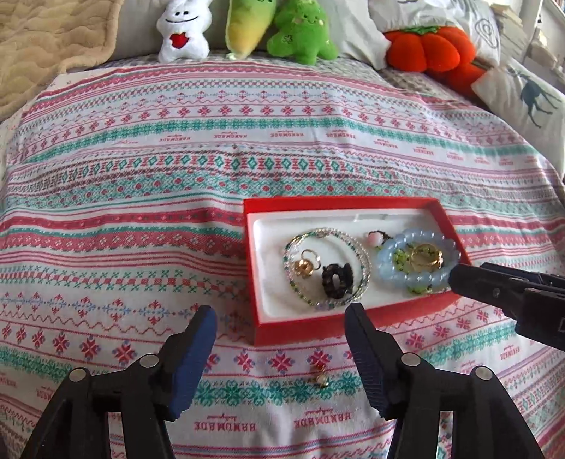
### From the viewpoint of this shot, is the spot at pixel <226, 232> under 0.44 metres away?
yep

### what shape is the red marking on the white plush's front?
a heart

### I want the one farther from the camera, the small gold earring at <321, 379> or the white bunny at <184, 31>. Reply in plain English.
Of the small gold earring at <321, 379> and the white bunny at <184, 31>, the one sitting further away is the white bunny.

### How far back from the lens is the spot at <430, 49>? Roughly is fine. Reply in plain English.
From where the picture was taken, the spot at <430, 49> is about 0.45 metres away.

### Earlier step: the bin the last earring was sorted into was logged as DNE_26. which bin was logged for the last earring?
DNE_26

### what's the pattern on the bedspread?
It has horizontal bands of red and green folk-style motifs on white.

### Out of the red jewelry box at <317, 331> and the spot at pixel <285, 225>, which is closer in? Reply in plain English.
From the camera's viewpoint, the closer of the red jewelry box at <317, 331> and the spot at pixel <285, 225> is the red jewelry box at <317, 331>.

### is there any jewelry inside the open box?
yes, several pieces

